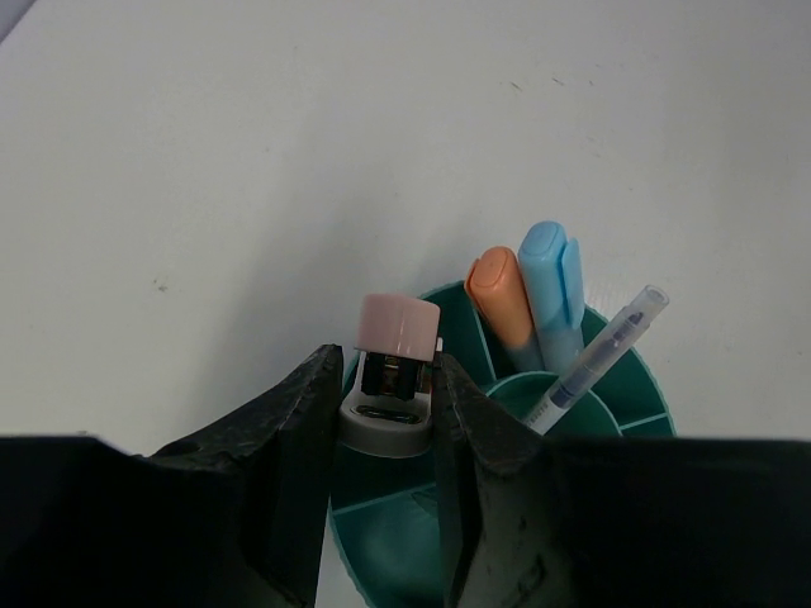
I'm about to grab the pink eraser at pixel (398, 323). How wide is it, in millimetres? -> roughly 21 millimetres
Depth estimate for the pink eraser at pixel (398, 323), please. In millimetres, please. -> roughly 134 millimetres
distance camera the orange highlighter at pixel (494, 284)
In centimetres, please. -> roughly 18.1 centimetres
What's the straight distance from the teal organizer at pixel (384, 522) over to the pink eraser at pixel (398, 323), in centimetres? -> roughly 8.1 centimetres
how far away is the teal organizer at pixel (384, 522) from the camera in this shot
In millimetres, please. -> roughly 173 millimetres
